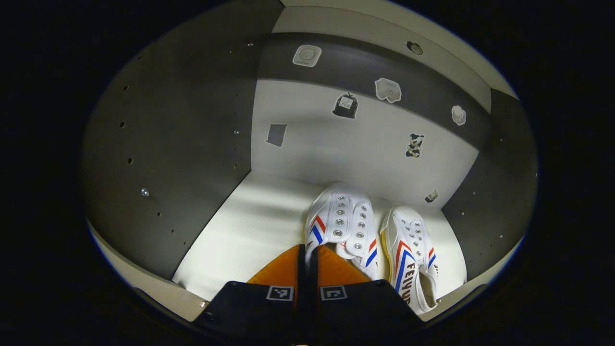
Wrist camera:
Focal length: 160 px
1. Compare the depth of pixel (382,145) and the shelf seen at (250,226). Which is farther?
Probably pixel (382,145).
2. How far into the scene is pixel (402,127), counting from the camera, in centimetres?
20.9 centimetres, roughly.
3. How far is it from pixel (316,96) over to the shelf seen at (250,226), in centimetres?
Straight line: 23.0 centimetres.
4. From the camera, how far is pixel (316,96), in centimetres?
Around 20.5 centimetres.
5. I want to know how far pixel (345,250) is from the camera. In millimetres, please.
131 millimetres from the camera.
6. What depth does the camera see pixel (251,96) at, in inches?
Looks like 8.0 inches.
